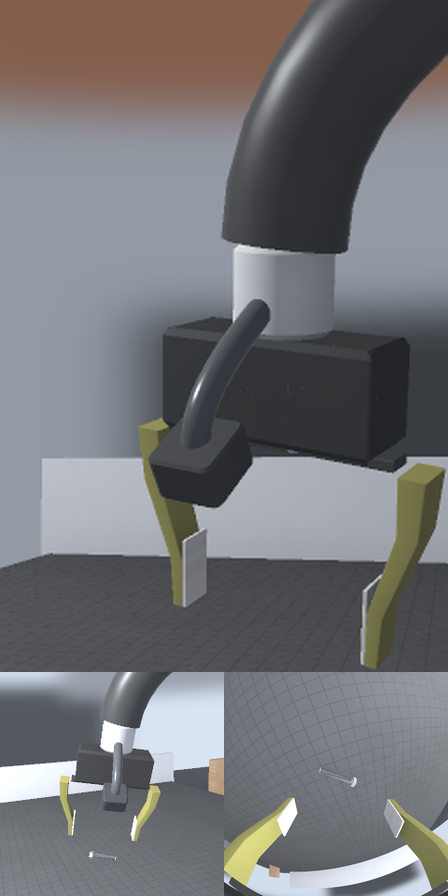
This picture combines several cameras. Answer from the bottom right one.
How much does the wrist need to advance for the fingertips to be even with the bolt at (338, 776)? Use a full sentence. In the gripper's forward direction, the gap from the tips to the bolt at (338, 776) measures 0.025 metres.
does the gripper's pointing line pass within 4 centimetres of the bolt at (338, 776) Yep.
